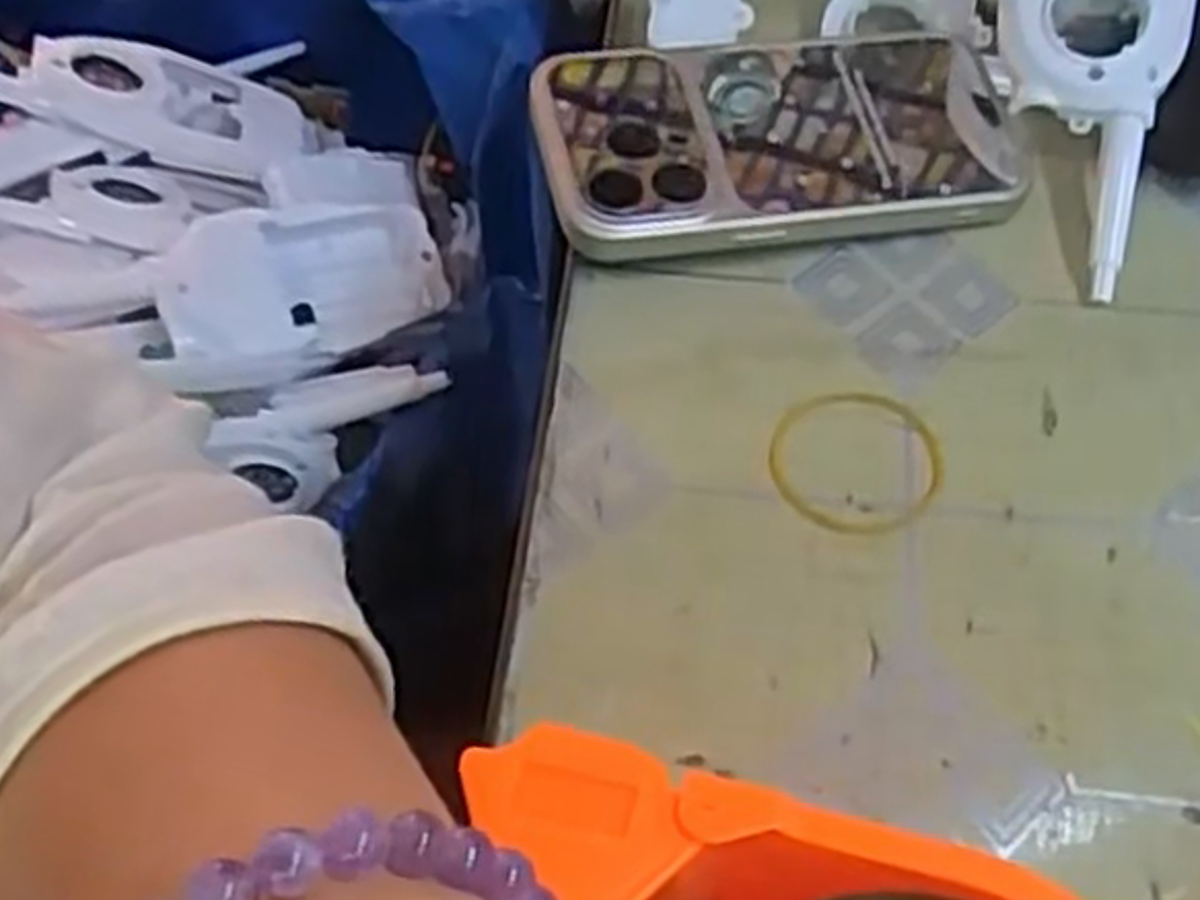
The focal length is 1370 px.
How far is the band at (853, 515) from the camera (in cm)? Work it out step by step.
Opposite edges: (766, 464), (945, 464)
Real size ≈ 5.0 cm
Size in the image = 945 − 766 = 179 px
Depth = focal length × real size / size in the image = 1370 × 5.0 / 179 = 38.3 cm
